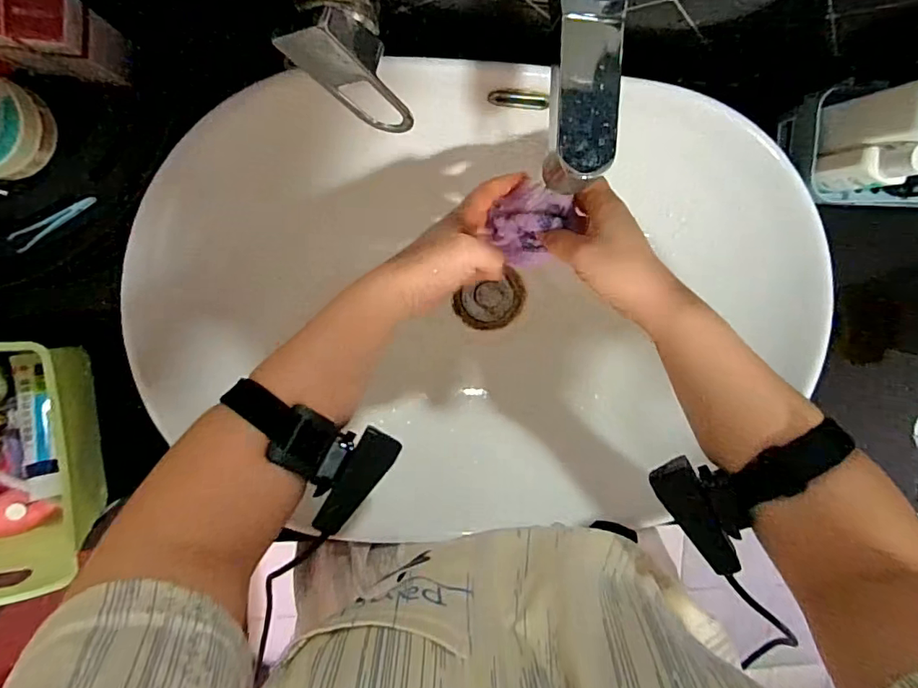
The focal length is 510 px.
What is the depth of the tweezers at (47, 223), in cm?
41.2
